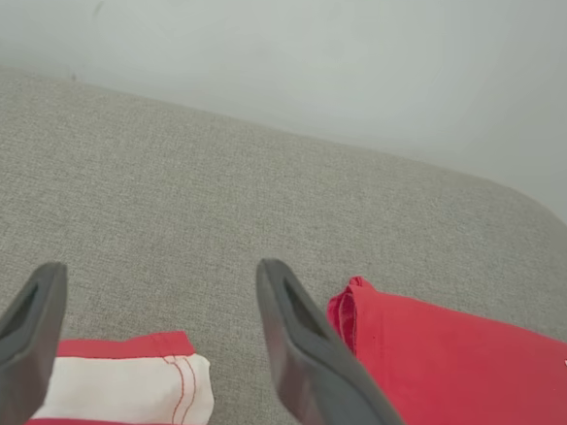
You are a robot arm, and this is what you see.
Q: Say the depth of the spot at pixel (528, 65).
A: The depth is 55.5 centimeters.
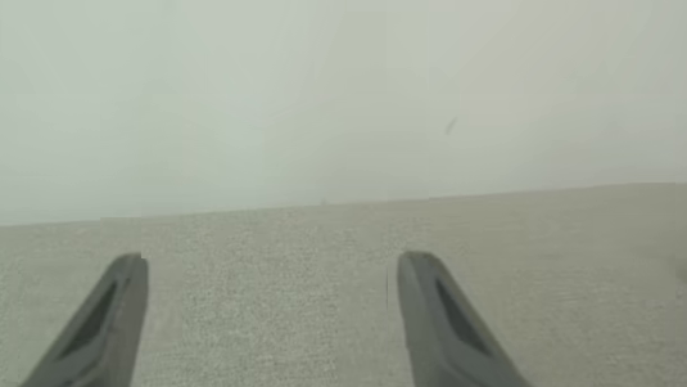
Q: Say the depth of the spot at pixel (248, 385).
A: The depth is 27.5 centimeters.
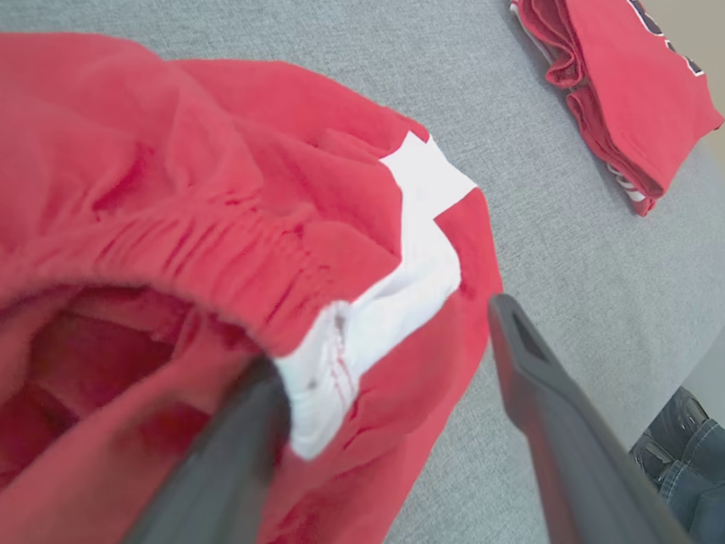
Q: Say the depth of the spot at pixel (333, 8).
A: The depth is 22.0 centimeters.
